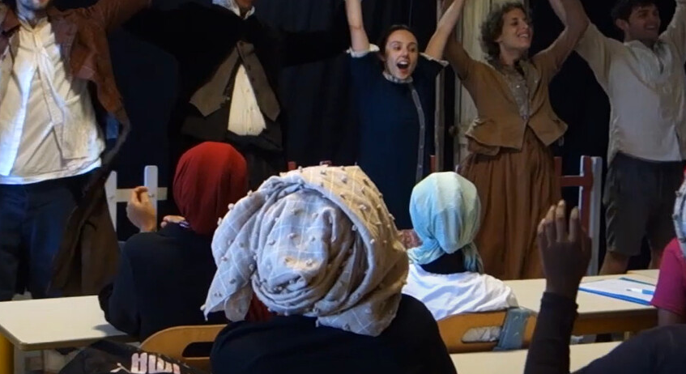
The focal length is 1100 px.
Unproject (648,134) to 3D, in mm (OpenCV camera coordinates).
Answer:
(1303, -223, 4671)

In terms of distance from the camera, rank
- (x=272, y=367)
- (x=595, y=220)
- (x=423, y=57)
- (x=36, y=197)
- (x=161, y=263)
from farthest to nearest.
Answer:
(x=595, y=220)
(x=423, y=57)
(x=36, y=197)
(x=161, y=263)
(x=272, y=367)

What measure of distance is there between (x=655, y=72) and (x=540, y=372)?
10.6 feet

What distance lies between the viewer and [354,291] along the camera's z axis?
1658 mm

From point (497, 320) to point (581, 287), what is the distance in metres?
0.76

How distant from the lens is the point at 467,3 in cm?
508

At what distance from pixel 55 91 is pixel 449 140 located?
2.99 m

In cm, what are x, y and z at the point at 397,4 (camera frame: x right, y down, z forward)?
(28, -95, 570)

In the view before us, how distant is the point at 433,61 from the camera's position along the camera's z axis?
4.37m

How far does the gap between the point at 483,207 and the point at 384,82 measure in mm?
641

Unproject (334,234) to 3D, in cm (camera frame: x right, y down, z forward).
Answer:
(-1, 7, 167)

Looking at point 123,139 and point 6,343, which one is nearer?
point 6,343

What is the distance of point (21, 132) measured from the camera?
3.58 metres

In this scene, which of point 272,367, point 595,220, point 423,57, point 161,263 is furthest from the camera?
point 595,220

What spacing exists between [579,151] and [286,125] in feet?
8.51

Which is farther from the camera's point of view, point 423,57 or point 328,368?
point 423,57

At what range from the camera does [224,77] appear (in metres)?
3.98

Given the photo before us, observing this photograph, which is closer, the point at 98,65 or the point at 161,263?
the point at 161,263

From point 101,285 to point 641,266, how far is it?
3.57 metres

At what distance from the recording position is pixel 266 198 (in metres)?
1.78

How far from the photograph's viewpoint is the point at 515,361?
2.34m

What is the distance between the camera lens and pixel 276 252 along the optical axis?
65.6 inches

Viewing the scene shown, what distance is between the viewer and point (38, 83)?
361 cm
